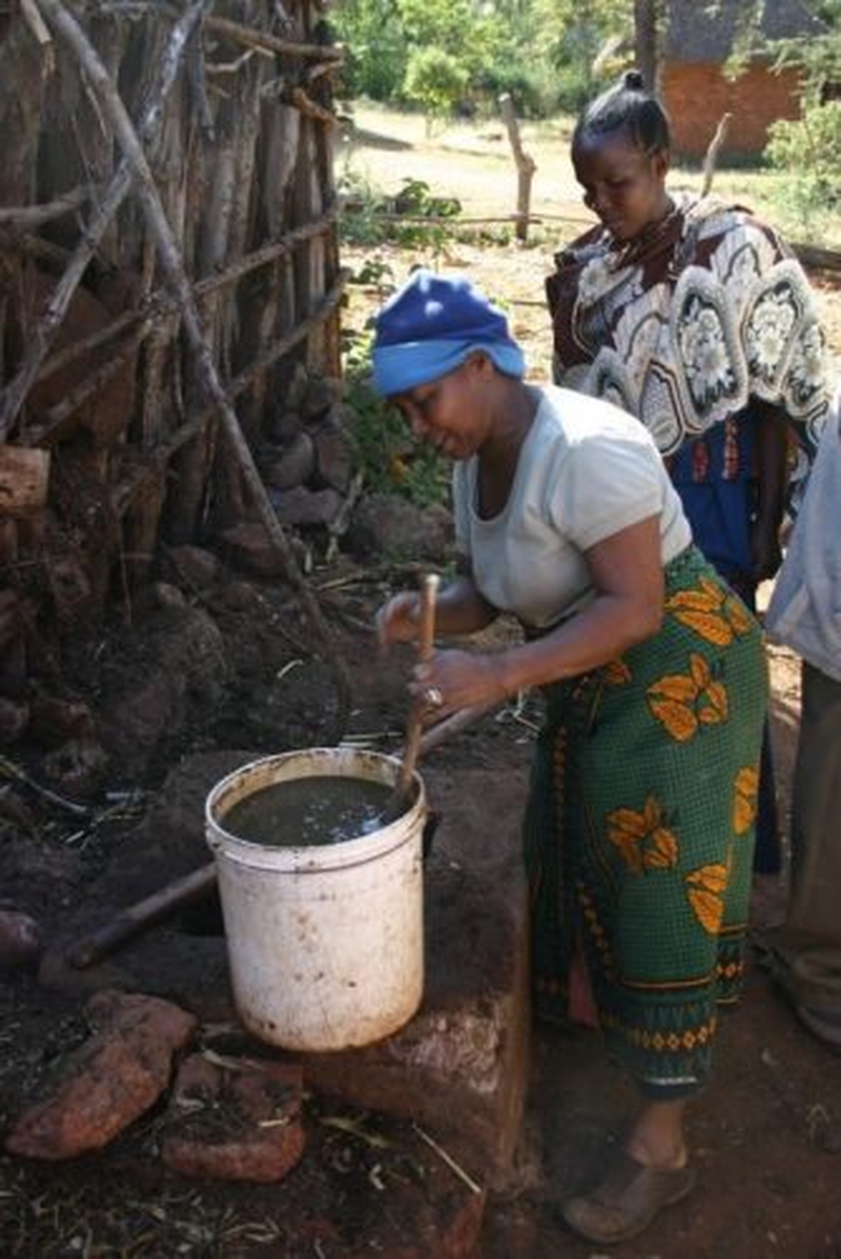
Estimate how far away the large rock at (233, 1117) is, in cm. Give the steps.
Opposite edges: (161, 1129), (305, 1128)
Physical size ~ 23.4 cm
Size in the image = sqrt((305 - 161)**2 + (1129 - 1128)**2) = 144 px
Focal length ~ 1350 px
Distance = focal length * physical size / size in the image = 1350 * 23.4 / 144 = 219.4 cm
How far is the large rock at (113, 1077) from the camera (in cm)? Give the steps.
Opposite edges: (158, 997), (52, 1161)
Physical size ~ 31.7 cm
Size in the image = sqrt((158 - 52)**2 + (1161 - 997)**2) = 195 px
Distance = focal length * physical size / size in the image = 1350 * 31.7 / 195 = 219.5 cm
